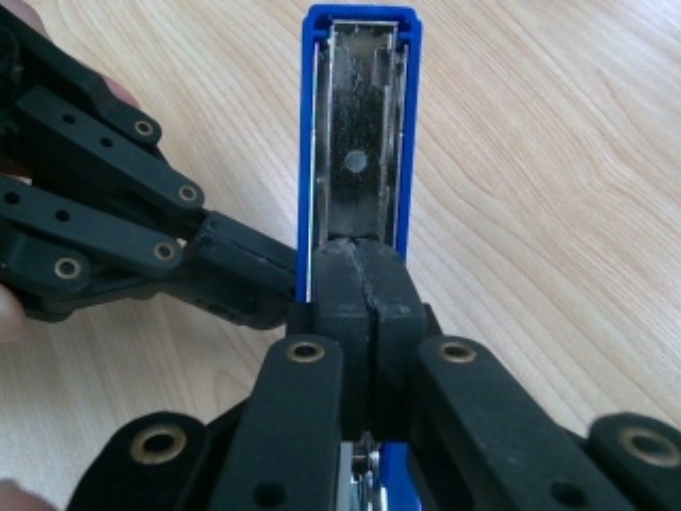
depth to the metal staple channel at (356,160) - 9.6 cm
depth to the point at (184,352) - 15.8 cm
depth to the point at (26,352) - 15.5 cm
